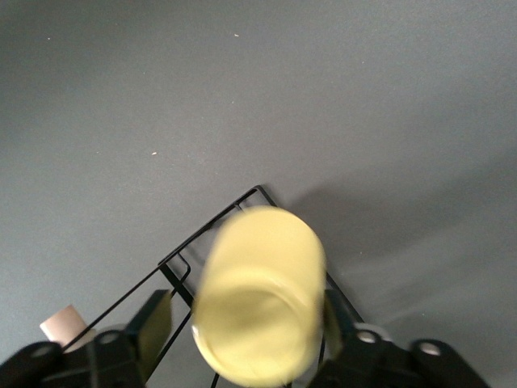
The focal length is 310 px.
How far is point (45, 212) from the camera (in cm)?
33.1
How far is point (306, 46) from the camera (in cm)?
25.7
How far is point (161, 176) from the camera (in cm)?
30.0
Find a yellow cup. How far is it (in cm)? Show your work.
Location: (259, 301)
Edge pixels: (200, 288), (321, 305)
Apparent size = sqrt((321 - 200)^2 + (305 - 288)^2) = 122 px
Actual size ≈ 5.8 cm
Distance from the camera = focal length * actual size / apparent size = 310 * 5.8 / 122 = 14.7 cm
